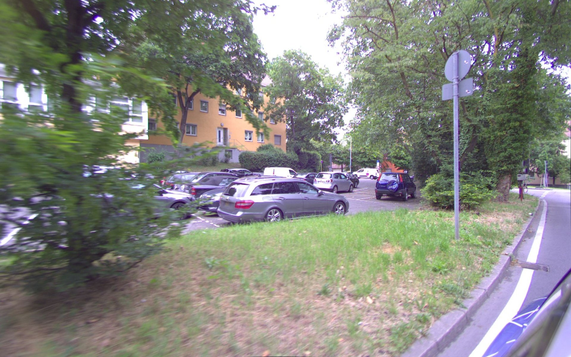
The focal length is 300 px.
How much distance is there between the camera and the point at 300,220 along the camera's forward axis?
8.04m

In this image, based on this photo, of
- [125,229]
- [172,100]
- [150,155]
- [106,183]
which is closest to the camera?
[106,183]

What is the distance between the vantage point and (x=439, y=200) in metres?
10.9

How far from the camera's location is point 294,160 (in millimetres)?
35731

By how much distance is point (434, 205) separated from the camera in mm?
11043

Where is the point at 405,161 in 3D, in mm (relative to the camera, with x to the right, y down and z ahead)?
(22329, -2437, 53059)

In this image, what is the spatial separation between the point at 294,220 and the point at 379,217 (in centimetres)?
244

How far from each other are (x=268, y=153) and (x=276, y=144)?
9282 millimetres

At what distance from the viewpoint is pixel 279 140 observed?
42187 mm

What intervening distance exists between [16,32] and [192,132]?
3252cm

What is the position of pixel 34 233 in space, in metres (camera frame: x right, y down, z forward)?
(-6.47, 1.47, 7.75)

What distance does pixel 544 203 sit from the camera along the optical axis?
53.3 ft

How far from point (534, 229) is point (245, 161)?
25650 mm

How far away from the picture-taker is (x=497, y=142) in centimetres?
1390

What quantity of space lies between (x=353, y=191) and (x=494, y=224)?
15.4 m

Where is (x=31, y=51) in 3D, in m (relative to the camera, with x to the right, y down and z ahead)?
(-1.32, -0.63, 1.56)

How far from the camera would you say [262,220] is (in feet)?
26.6

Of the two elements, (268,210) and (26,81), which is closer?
(26,81)

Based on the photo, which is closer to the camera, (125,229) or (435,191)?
(125,229)

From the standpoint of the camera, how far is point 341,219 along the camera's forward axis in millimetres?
7753

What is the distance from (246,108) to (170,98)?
1.66m

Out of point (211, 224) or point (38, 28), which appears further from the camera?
point (211, 224)

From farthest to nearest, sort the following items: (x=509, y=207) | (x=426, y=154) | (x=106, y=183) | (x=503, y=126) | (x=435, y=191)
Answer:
(x=426, y=154), (x=503, y=126), (x=509, y=207), (x=435, y=191), (x=106, y=183)
